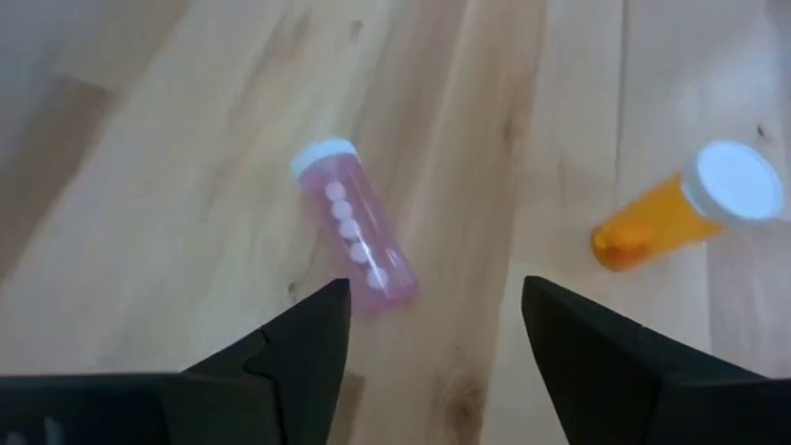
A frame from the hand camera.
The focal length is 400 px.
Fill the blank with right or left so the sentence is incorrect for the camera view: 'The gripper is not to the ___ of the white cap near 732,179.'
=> left
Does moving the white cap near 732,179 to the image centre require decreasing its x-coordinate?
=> yes
